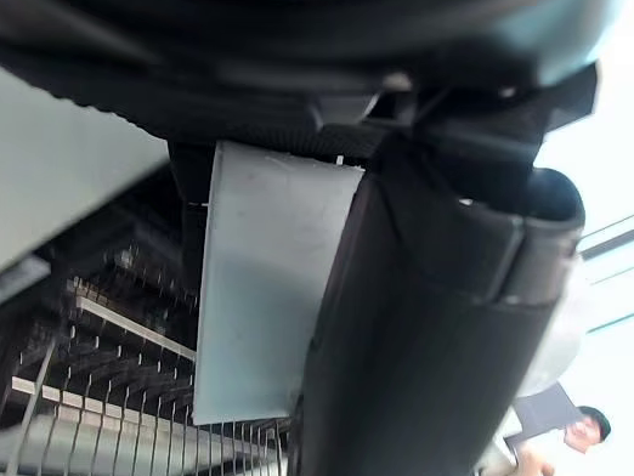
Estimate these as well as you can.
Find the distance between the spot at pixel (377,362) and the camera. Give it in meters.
0.06 meters, roughly.
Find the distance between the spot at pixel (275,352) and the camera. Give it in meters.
0.10 meters, roughly.
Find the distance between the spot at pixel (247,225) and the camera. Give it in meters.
0.10 meters, roughly.
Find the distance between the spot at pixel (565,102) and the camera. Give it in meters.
0.06 meters, roughly.
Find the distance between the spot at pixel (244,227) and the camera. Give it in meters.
0.10 meters, roughly.
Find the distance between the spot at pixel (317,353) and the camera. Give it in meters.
0.08 meters, roughly.
